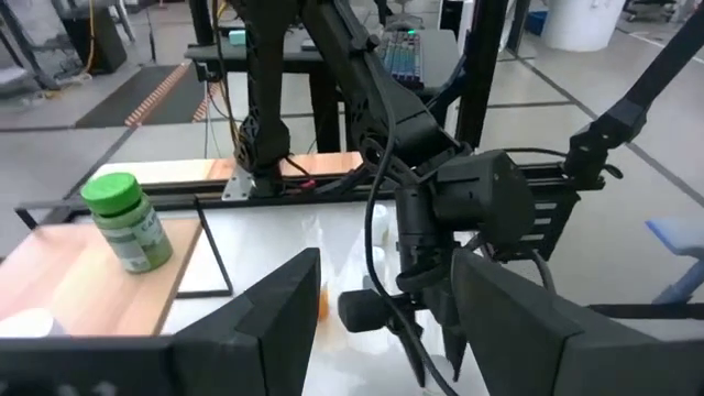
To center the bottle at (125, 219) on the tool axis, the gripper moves 221 millimeters to the left and 71 millimeters down.
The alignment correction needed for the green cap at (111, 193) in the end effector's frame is 224 millimeters to the left and 43 millimeters down.
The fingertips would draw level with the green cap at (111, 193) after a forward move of 196 millimeters.
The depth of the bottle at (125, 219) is 323 millimeters.
